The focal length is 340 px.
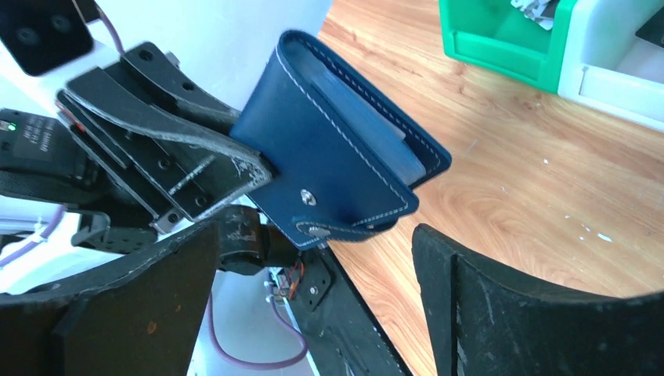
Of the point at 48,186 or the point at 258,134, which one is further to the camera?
the point at 48,186

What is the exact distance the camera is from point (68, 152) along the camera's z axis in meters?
0.235

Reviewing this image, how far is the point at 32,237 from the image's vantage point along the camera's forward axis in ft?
1.190

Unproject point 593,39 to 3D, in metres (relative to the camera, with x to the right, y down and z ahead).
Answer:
(0.168, -0.093, 0.212)

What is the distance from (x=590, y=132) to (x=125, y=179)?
32.7cm

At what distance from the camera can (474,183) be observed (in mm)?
319

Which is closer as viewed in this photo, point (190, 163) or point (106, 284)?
point (106, 284)

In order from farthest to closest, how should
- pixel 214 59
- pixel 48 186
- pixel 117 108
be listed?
1. pixel 214 59
2. pixel 48 186
3. pixel 117 108

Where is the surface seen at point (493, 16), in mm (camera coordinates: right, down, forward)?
(158, -162, 318)

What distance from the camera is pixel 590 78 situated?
0.221 metres

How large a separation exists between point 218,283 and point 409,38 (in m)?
0.631

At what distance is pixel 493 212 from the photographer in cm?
30.0

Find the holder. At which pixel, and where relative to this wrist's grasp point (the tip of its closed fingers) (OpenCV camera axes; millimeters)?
(336, 153), offset (9, -30, -22)

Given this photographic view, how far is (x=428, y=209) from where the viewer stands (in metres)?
0.356

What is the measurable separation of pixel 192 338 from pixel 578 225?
0.271 m

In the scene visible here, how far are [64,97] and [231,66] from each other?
48.7 centimetres

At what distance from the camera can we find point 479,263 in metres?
0.093

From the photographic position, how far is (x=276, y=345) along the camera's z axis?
1.748ft
